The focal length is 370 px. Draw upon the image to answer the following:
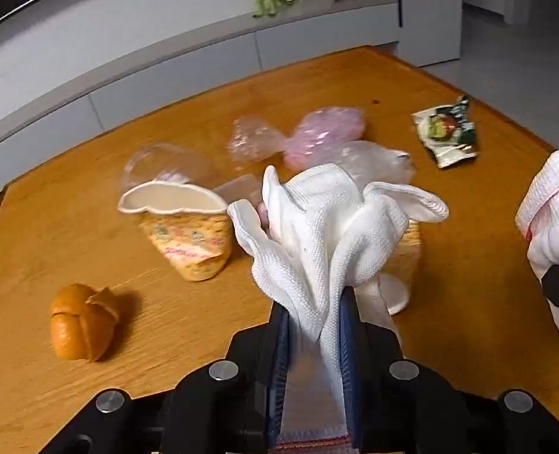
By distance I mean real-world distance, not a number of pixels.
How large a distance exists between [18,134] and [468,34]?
2.434 meters

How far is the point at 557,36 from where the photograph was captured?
1.786 metres

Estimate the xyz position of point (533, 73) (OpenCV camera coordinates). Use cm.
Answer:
(125.8, -77.7, 140.4)

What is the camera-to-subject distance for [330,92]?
533mm

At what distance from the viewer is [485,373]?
0.700 ft

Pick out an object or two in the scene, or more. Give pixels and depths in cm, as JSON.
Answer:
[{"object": "white knit glove", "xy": [332, 226], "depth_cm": 13.3}, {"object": "green snack wrapper", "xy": [448, 127], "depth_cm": 37.6}, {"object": "pink bag", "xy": [326, 127], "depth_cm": 36.8}, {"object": "orange peel", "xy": [84, 321], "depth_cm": 25.4}, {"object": "crushed soybean paper cup", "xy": [183, 226], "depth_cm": 28.6}, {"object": "wooden table", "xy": [87, 267], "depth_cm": 35.8}]

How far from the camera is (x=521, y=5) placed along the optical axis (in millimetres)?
1933

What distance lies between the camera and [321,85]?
555 mm

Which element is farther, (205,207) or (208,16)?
(208,16)

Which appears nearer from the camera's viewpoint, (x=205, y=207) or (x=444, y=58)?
(x=205, y=207)

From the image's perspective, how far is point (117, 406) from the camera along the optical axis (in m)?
0.071

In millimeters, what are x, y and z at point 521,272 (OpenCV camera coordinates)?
(202, 40, 260)

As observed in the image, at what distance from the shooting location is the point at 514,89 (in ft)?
4.298

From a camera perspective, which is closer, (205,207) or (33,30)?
(205,207)

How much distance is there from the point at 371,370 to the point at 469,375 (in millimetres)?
184

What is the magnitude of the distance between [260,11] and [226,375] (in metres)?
1.509

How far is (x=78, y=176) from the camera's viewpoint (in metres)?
0.499
